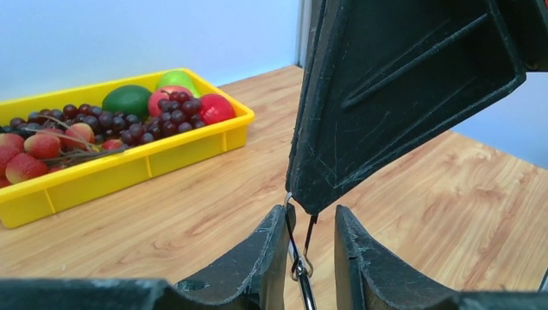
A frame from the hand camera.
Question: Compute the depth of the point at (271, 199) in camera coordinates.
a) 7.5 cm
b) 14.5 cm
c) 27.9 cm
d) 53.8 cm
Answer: d

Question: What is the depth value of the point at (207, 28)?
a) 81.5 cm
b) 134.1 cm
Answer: a

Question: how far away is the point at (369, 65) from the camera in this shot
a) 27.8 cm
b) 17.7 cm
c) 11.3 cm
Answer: c

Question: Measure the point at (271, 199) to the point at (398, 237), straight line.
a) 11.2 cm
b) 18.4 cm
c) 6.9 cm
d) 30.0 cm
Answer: b

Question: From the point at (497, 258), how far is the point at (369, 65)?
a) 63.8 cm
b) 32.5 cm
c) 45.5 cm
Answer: c

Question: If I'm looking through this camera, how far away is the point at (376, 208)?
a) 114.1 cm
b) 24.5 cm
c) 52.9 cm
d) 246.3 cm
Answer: c

